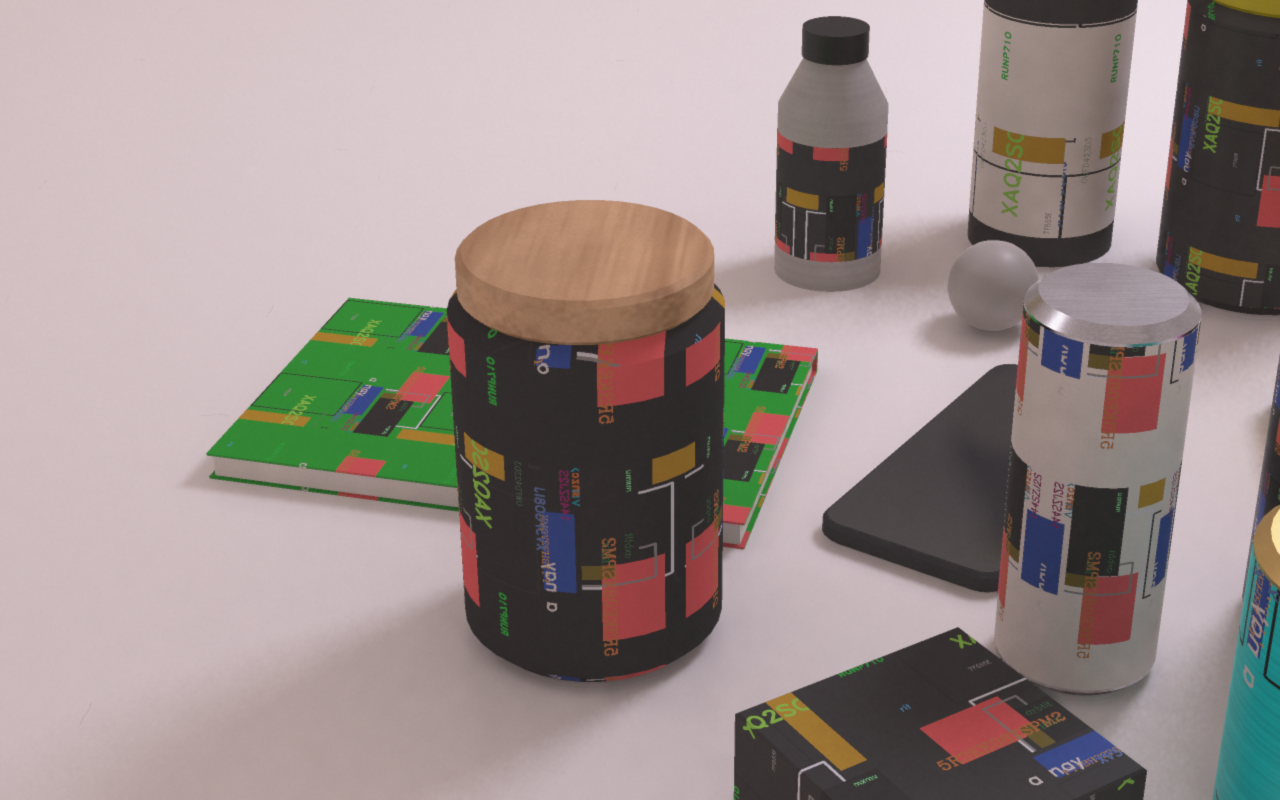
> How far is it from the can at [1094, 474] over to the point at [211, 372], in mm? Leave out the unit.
411
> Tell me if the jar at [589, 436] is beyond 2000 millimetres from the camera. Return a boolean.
False
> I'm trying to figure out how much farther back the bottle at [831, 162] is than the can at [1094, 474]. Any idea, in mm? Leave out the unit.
287
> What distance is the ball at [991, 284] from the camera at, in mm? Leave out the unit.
866
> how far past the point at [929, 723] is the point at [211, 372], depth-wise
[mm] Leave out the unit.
282
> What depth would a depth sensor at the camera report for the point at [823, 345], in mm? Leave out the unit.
881
